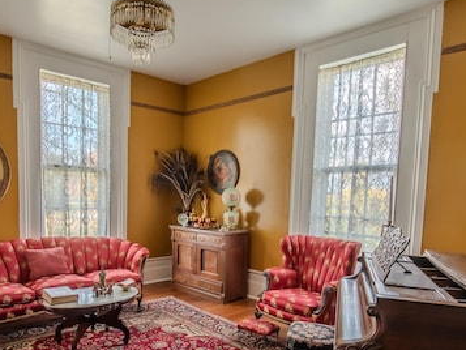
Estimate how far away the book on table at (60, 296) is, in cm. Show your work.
Opposite edges: (41, 297), (77, 293)
Real size ≈ 31.9 cm
Size in pixels = √((77 - 41)² + (297 - 293)²) = 36 px
Focal length ≈ 360 px
Depth = focal length × real size / size in pixels = 360 × 31.9 / 36 = 319.0 cm
